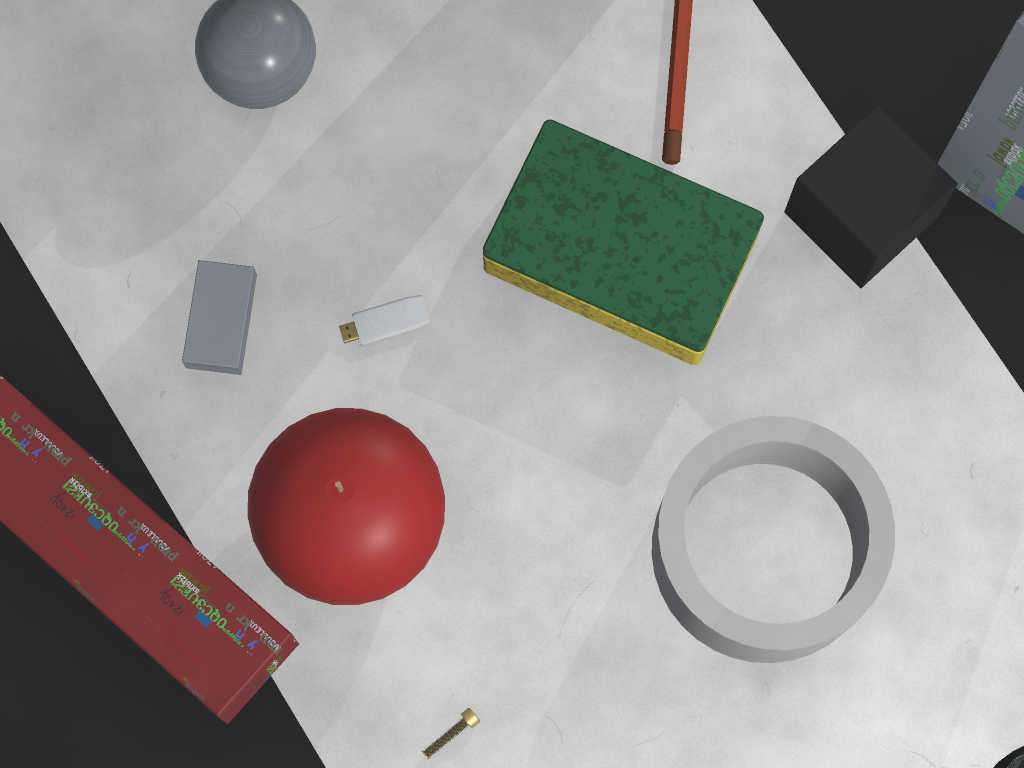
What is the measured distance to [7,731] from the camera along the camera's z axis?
0.976 metres

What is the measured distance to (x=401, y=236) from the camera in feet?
3.363

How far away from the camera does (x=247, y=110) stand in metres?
1.039

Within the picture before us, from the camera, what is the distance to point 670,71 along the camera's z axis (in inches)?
40.84

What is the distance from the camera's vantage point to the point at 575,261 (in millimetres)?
991

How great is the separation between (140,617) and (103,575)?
24 millimetres

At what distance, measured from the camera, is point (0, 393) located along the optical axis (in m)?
0.971

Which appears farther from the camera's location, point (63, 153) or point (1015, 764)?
point (63, 153)

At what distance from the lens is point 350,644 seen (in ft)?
3.225

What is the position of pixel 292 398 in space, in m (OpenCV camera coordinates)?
(-0.096, 0.006, 1.008)

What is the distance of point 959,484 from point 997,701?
94 millimetres

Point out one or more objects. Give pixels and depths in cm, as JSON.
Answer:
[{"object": "sponge", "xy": [621, 241], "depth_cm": 99.3}, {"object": "block", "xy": [219, 317], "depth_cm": 100.2}]

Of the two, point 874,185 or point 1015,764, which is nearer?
point 1015,764

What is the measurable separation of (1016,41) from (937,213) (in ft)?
0.484

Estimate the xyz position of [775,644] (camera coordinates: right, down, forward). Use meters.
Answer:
(0.107, 0.106, 0.935)

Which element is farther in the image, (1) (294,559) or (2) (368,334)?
(2) (368,334)

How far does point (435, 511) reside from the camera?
37.08 inches

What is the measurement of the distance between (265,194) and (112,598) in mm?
198
